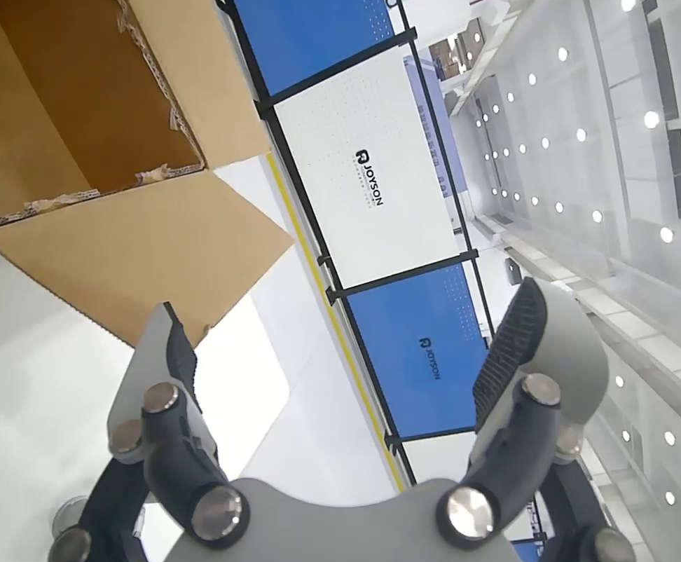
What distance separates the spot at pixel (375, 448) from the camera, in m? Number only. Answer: 2.584
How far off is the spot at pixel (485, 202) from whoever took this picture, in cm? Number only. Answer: 710.0
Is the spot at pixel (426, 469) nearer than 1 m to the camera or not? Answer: No
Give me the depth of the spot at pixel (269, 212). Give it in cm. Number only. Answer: 206.6
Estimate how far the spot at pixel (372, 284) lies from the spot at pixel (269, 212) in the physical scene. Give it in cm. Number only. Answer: 101.8
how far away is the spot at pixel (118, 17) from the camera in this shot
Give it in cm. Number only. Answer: 32.2
